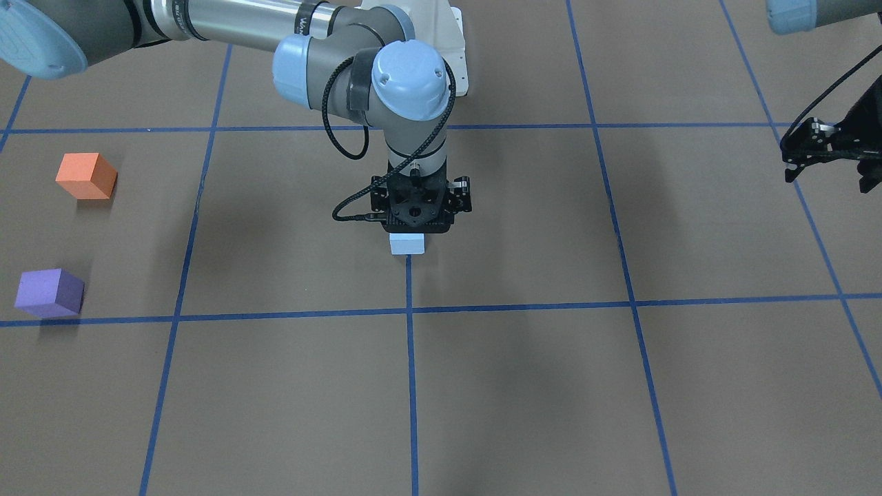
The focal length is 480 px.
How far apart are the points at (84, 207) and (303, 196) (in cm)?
39.9
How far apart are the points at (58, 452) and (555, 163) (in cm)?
97.8
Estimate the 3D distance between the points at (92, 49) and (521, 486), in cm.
85.3
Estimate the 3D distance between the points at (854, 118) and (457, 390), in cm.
63.3
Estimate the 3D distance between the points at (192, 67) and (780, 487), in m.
1.346
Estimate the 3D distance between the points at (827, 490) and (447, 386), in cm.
61.8
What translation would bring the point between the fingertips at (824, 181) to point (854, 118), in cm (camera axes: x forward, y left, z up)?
-10.5, 4.9, 5.6
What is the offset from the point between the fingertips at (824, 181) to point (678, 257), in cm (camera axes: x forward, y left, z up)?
24.8, 7.7, -10.6
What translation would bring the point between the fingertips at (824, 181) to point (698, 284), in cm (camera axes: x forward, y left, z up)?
23.2, 4.7, -15.6
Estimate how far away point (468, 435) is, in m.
0.754
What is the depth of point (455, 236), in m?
0.892
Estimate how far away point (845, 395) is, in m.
0.808
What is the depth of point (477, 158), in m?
0.974
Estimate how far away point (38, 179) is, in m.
0.895
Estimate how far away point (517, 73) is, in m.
1.077
